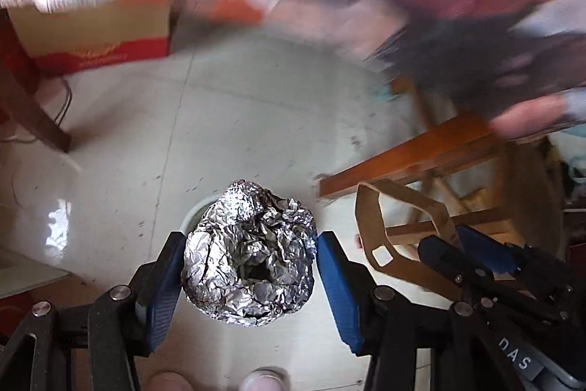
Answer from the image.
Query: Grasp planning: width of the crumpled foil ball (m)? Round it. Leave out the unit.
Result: 0.05
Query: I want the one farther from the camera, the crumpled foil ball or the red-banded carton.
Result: red-banded carton
